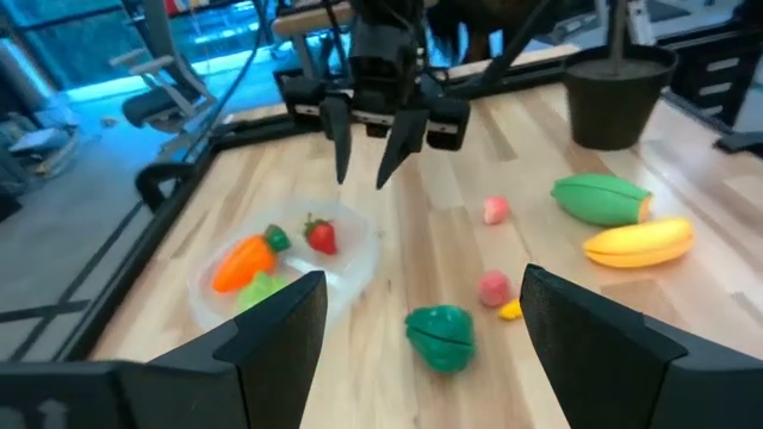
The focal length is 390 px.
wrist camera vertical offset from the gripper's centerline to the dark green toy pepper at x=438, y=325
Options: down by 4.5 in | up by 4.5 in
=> down by 4.5 in
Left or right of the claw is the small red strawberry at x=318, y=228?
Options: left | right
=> left
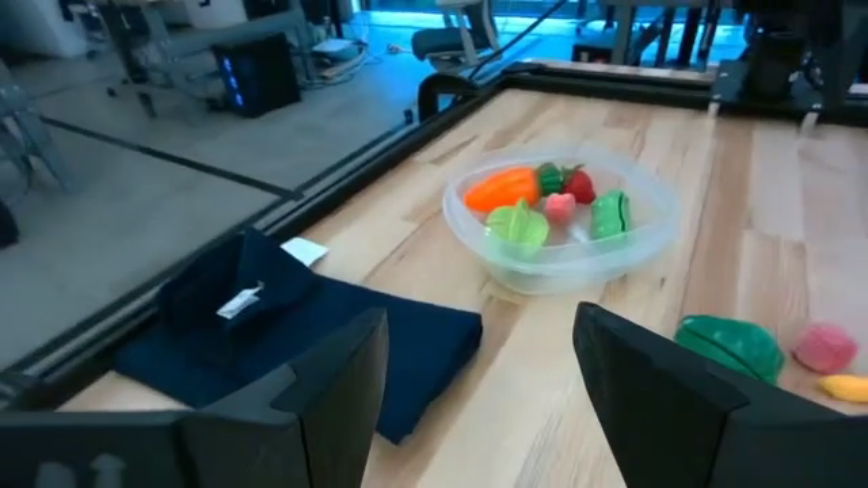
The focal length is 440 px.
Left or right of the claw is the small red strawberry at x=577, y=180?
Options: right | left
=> right
